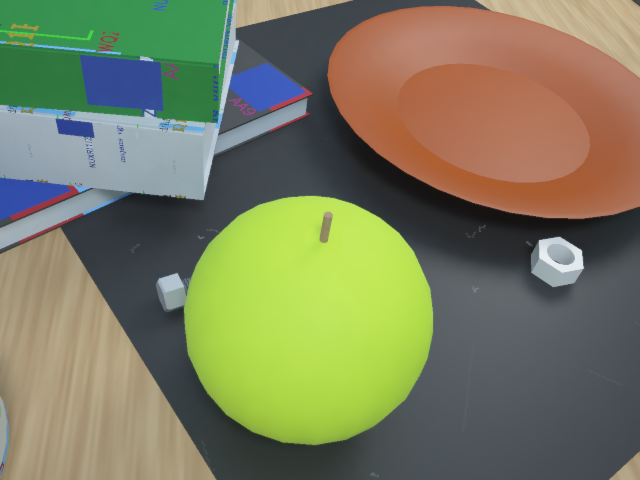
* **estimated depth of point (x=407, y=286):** 187 millimetres.
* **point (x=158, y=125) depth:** 249 millimetres.
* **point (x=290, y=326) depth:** 172 millimetres.
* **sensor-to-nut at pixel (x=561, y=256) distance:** 293 millimetres.
